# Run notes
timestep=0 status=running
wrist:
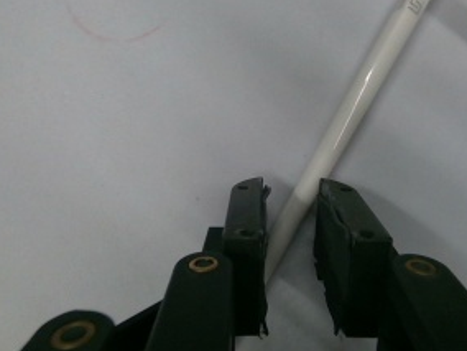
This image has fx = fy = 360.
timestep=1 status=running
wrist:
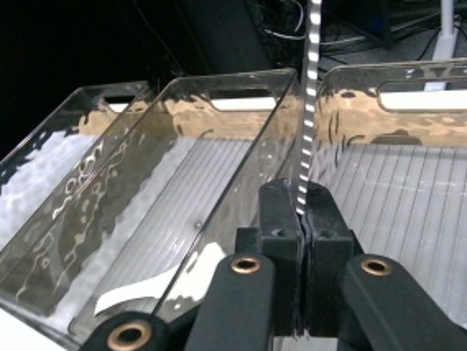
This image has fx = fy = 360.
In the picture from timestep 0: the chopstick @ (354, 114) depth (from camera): 110 millimetres.
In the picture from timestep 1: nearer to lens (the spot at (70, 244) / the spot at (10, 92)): The spot at (70, 244).
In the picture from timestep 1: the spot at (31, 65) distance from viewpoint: 1146 millimetres.
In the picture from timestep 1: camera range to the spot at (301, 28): 1587 millimetres.
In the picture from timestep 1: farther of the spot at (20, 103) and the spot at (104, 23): The spot at (104, 23).
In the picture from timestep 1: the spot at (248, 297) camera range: 61 millimetres.
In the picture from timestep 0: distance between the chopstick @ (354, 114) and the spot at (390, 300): 63 millimetres.
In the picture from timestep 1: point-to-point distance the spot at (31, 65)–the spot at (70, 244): 1010 millimetres.
